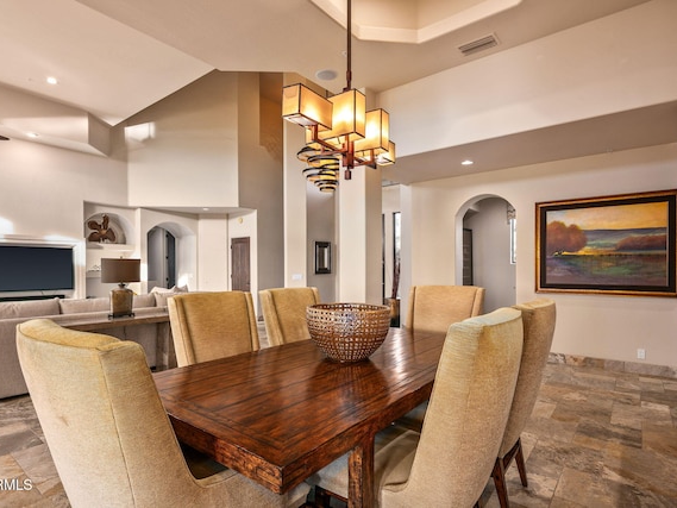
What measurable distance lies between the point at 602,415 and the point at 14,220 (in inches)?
326

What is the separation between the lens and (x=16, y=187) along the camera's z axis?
248 inches

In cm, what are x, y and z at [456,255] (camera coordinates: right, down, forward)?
(169, 2, 565)

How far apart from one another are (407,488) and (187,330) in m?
1.37

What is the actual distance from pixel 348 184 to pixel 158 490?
3.74m

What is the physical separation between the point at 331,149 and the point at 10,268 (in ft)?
22.0

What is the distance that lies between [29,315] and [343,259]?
309 cm

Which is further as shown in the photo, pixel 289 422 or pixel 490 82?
pixel 490 82

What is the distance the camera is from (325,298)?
8.52 meters

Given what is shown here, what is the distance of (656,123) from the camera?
346 cm

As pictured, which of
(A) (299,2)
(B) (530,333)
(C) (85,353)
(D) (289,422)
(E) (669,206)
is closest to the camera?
(C) (85,353)

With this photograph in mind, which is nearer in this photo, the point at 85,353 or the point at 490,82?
the point at 85,353

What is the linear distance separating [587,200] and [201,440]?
16.0 feet

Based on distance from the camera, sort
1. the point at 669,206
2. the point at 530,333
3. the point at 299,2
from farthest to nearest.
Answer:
the point at 669,206 → the point at 299,2 → the point at 530,333

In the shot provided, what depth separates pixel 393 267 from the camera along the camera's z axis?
380 inches

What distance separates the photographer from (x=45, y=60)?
15.4 ft

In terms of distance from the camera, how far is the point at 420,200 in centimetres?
587

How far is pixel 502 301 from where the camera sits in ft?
25.0

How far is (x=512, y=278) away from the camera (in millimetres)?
7493

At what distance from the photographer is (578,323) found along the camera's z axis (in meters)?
4.63

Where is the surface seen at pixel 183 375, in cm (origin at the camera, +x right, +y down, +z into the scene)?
(-68, 53, 169)

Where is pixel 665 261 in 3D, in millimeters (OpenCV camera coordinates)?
(3399, 74, 4147)

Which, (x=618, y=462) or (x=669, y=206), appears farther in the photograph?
(x=669, y=206)
